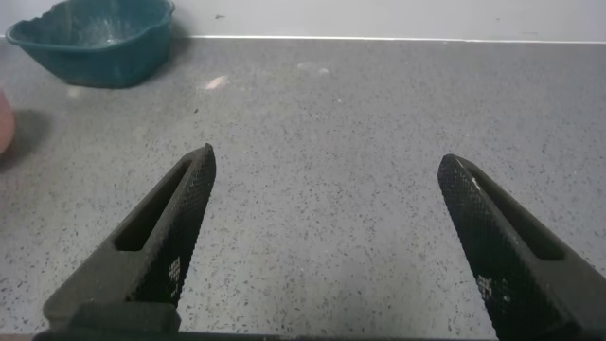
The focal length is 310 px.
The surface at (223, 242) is 0cm above the countertop.
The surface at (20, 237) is 0cm above the countertop.
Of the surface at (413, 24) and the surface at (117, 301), the surface at (413, 24) is lower.
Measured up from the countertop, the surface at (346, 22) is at 3cm.
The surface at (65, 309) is 19cm above the countertop.
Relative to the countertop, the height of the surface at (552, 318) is 18cm.
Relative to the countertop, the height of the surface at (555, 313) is 18cm.
